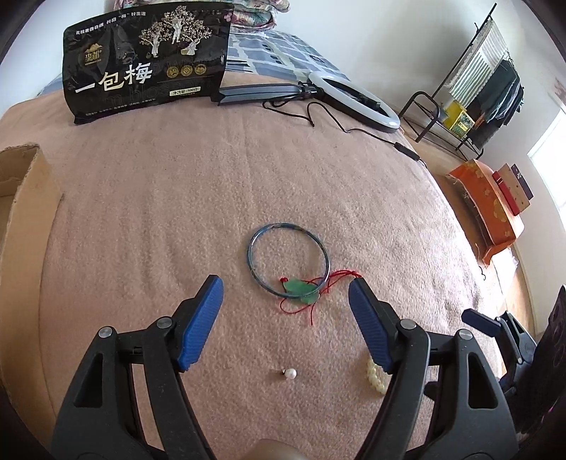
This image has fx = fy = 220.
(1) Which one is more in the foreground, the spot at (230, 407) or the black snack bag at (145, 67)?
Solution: spot at (230, 407)
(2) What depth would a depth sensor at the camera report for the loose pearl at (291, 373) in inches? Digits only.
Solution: 5.0
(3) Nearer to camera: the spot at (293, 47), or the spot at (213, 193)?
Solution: spot at (213, 193)
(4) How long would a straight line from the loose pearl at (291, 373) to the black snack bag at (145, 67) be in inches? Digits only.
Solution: 14.2
